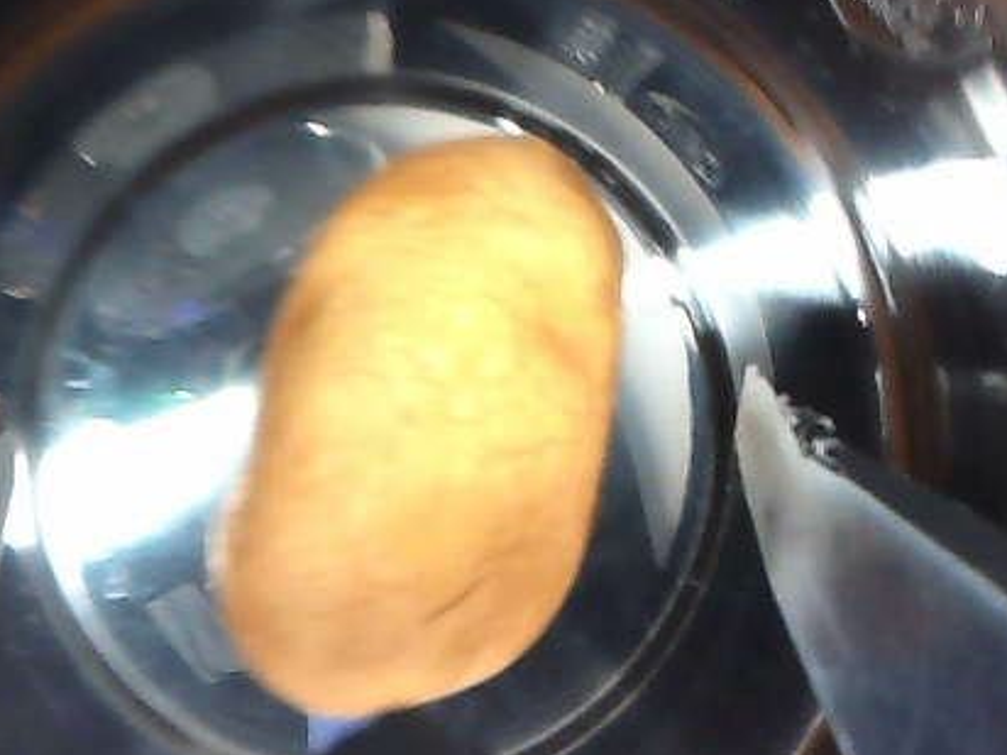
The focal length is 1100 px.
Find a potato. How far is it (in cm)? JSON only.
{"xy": [428, 416], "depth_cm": 14.1}
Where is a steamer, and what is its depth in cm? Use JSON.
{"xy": [856, 199], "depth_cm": 17.8}
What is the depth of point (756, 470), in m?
0.132
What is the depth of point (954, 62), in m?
0.152
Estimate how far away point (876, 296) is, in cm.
18.3
